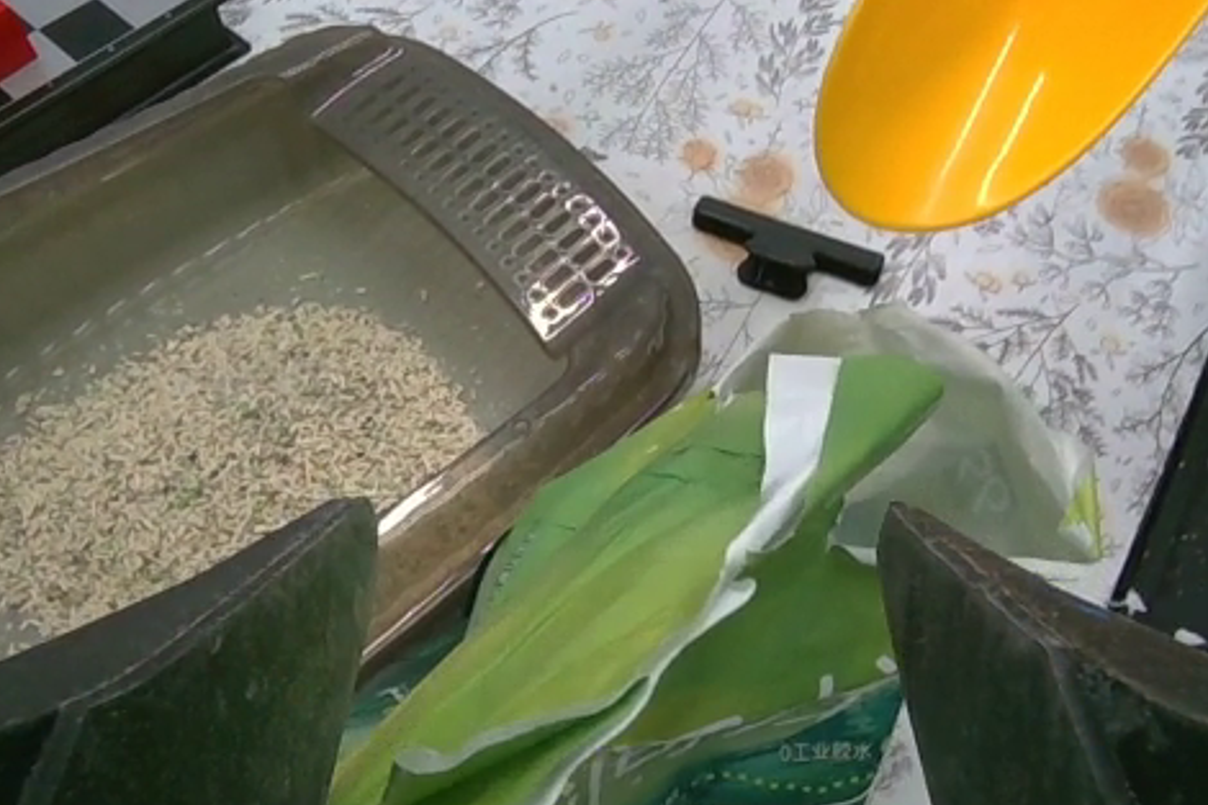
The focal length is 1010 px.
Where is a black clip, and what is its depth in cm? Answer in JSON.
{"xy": [787, 253], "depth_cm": 50.2}
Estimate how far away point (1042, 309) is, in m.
0.514
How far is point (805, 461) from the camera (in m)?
0.174
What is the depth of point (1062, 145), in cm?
17.7
